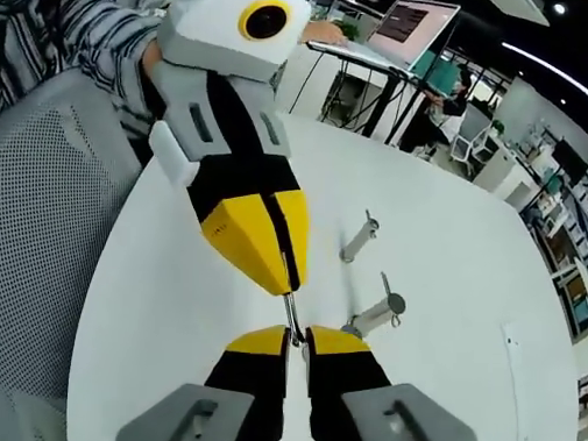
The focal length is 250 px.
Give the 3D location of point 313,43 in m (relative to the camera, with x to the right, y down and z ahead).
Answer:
(0.043, -0.351, 0.395)

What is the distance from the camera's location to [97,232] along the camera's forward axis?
20.3cm

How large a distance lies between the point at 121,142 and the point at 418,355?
42.7cm

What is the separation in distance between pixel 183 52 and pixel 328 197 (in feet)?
0.90

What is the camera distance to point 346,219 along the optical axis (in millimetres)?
322

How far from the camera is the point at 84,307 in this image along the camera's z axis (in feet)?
0.48

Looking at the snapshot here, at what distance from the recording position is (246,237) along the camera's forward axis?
0.315ft

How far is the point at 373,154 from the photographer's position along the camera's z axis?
18.93 inches

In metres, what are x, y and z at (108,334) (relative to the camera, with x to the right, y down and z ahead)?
(-0.153, 0.096, 0.145)

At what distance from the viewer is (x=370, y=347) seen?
0.702 ft

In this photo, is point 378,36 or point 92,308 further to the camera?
point 378,36

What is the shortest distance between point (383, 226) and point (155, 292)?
300 millimetres

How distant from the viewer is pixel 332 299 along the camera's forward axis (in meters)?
0.24

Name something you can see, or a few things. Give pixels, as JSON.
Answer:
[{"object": "thin cotter pin", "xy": [292, 311]}]

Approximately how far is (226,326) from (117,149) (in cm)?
23.5

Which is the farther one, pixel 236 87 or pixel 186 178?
pixel 236 87

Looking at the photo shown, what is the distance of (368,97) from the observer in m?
1.94

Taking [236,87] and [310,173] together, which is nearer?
[236,87]
